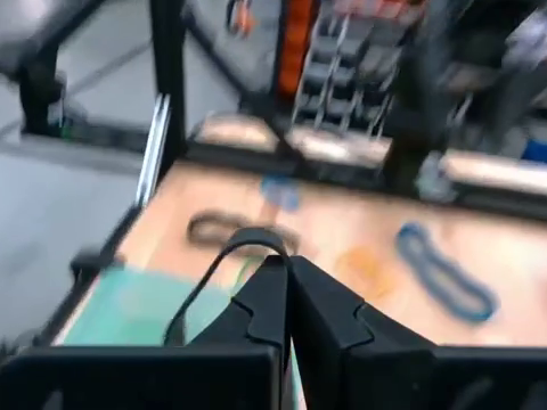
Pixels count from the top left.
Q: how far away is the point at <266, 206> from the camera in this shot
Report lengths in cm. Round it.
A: Approximately 54 centimetres.
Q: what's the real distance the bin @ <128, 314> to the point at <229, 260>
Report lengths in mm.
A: roughly 131 millimetres
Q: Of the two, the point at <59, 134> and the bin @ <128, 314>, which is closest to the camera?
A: The bin @ <128, 314> is nearer the lens.
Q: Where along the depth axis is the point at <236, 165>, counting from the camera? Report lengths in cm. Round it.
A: Maybe 59 centimetres.
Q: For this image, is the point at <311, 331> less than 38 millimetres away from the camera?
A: No
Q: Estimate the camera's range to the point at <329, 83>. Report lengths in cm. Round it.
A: The camera is 209 centimetres from the point at <329, 83>.
